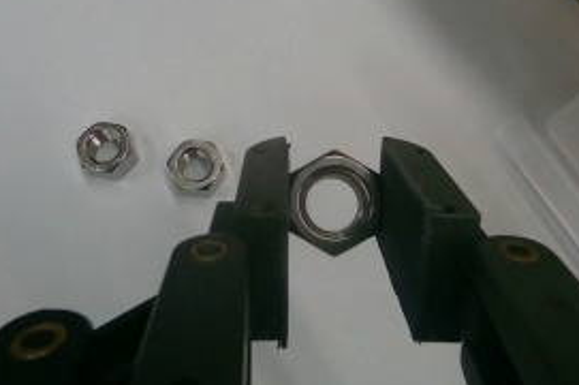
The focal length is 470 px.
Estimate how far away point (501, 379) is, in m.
0.06
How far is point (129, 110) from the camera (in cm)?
20.4
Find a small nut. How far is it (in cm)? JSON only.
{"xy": [107, 157], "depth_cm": 19.6}
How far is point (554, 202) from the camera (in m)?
0.20
